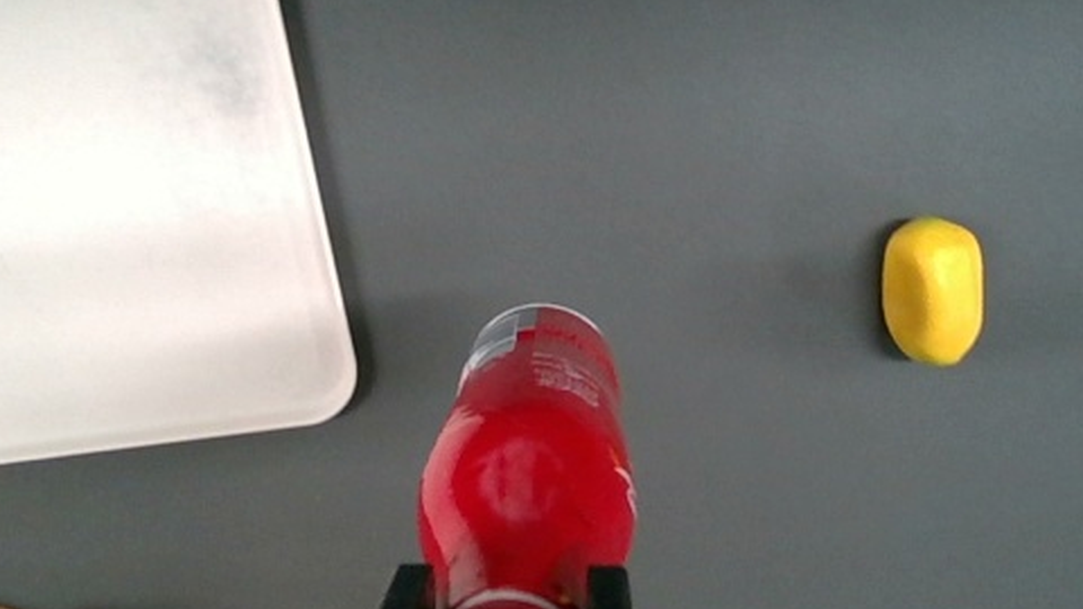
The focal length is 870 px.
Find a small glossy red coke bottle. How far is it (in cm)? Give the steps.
Position in the image: (522, 531)
Endpoints: (425, 559), (626, 559)
Size in the image = 626 - 425 = 201 px
Real size: about 4.1 cm
Depth = focal length * real size / size in the image = 870 * 4.1 / 201 = 17.7 cm
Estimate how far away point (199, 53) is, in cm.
44.0
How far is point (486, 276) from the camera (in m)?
0.482
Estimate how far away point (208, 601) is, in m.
0.544
